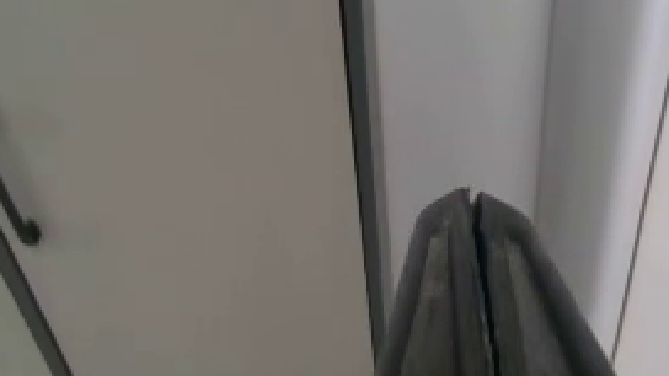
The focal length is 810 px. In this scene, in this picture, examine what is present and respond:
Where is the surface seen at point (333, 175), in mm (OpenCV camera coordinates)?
(0, -7, 505)

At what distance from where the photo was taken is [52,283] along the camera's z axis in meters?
0.56

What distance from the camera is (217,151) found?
0.49 metres

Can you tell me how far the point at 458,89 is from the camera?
0.78 metres

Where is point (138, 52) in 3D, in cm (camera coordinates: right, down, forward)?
(-10.5, -7.2, 45.7)

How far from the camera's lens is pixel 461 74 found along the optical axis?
77.0 centimetres

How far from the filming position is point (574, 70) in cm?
63.3

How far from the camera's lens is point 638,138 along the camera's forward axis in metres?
0.49

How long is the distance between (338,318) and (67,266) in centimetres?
18.7

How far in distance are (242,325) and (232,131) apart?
167 millimetres

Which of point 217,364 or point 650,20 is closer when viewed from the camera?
point 650,20

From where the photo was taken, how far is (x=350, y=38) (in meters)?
0.45

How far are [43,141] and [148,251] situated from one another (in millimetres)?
99

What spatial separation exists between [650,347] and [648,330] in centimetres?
2.1

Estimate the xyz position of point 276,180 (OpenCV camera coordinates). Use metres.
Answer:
(-0.035, -0.004, 0.507)

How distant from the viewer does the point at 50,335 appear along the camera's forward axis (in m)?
0.59

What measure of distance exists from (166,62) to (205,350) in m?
0.24

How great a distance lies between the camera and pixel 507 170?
835 millimetres

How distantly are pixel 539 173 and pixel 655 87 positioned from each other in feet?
1.12
